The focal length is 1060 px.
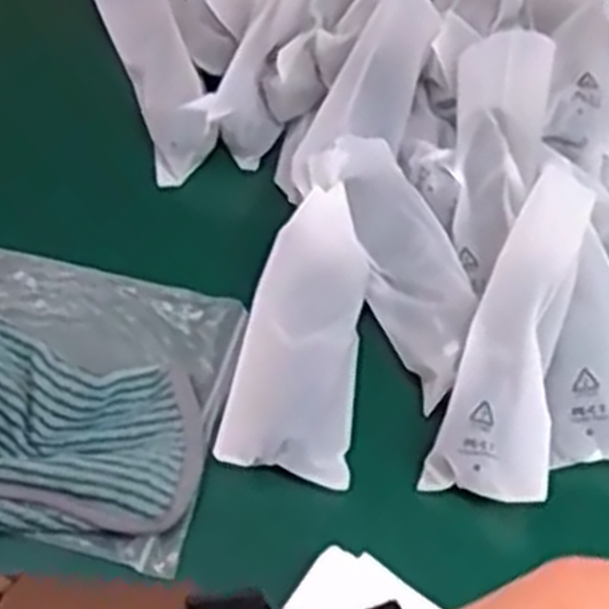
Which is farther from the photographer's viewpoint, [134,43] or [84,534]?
[134,43]

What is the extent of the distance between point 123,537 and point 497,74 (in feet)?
0.979

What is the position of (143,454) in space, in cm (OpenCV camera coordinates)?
(-7.2, 6.8, 47.3)

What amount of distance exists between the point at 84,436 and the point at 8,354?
62 mm

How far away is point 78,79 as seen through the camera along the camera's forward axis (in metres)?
1.109

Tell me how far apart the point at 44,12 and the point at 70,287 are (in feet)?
1.834

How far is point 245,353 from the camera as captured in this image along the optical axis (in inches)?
19.71

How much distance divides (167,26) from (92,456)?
0.276 meters

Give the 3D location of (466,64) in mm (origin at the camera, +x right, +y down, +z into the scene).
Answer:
(85, -126, 563)

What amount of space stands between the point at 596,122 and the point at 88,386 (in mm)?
303

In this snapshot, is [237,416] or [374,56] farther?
[374,56]

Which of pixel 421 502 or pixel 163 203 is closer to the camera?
pixel 421 502

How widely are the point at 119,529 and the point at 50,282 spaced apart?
5.91 inches

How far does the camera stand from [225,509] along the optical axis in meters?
0.466

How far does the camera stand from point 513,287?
488 millimetres

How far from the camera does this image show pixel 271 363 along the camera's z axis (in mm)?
493

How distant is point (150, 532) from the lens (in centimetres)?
45.5

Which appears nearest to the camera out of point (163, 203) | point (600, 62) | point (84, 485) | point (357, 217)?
point (84, 485)

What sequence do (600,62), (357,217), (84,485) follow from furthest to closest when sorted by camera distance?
(600,62) > (357,217) > (84,485)

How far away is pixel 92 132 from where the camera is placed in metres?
1.171

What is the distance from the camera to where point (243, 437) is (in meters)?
0.469

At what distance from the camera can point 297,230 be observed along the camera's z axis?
1.731 ft

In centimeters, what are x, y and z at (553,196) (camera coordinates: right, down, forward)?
(11.5, -5.0, 49.3)
